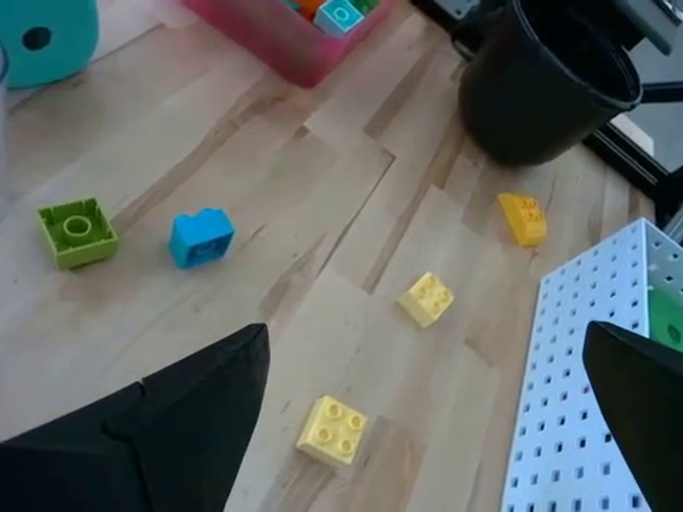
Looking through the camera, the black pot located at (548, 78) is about 41 cm away.
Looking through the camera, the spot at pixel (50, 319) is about 27 cm away.
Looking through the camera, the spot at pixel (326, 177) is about 40 cm away.
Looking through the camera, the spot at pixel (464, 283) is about 41 cm away.
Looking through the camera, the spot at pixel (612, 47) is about 50 cm away.
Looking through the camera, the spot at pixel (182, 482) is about 7 cm away.
